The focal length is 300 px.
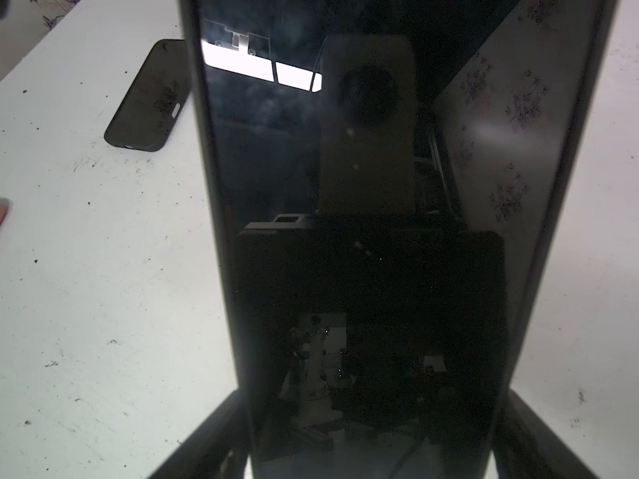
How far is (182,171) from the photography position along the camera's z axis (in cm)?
35.7

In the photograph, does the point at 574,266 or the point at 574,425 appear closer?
the point at 574,425

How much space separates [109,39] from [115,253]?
1.037 feet

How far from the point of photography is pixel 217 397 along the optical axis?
0.872ft

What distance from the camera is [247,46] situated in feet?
0.18

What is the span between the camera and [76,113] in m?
0.43

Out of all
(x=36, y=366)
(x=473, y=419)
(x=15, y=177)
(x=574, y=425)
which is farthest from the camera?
(x=15, y=177)

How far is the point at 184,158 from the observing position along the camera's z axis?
36.3 centimetres

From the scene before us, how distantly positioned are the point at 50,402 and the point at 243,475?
300mm

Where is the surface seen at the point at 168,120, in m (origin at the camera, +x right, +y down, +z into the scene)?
(-0.170, -0.129, 0.380)

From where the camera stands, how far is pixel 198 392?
0.27 metres

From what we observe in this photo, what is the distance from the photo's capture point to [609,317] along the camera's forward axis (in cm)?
20.3

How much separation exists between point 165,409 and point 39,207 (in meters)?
0.27

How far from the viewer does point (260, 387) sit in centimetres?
8.2

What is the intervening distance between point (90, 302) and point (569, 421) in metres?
0.42

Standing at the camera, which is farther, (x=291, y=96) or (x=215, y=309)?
(x=215, y=309)

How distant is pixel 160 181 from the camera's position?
0.36m

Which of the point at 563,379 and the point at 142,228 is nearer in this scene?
the point at 563,379

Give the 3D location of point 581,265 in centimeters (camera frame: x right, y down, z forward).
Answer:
(21.5, 2.0, 21.9)

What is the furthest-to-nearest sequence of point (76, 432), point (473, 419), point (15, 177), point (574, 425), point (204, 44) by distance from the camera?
point (15, 177)
point (76, 432)
point (574, 425)
point (473, 419)
point (204, 44)

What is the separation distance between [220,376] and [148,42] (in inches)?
16.77

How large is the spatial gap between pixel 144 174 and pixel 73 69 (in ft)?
0.73

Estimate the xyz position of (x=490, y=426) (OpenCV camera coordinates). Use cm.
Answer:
(4.6, 4.7, 7.6)
